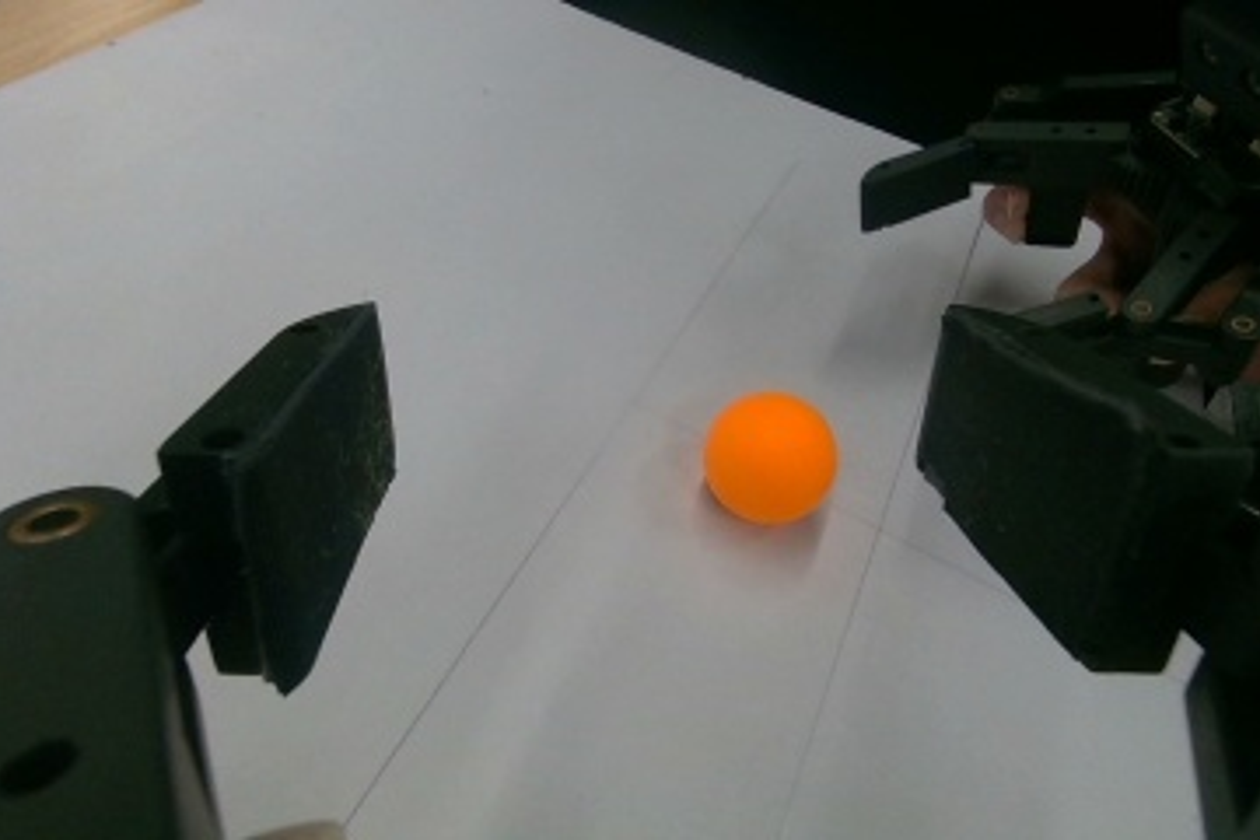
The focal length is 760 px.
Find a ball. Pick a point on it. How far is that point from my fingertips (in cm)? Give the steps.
Where the fingertips would meet: at (641, 387), depth: about 10.8 cm
Ball: at (771, 460), depth: about 21.7 cm
Ahead = object depth - fingertip depth = 21.7 - 10.8 = 10.9 cm
Right of the fingertips: about 4.2 cm
Down from the fingertips: about 1.6 cm
Straight-line distance = sqrt(ahead^2 + right^2 + down^2) = sqrt(10.9^2 + 4.2^2 + 1.6^2) = 11.8 cm
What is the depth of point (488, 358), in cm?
26.8
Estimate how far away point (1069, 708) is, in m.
0.22
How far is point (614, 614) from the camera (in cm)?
21.7
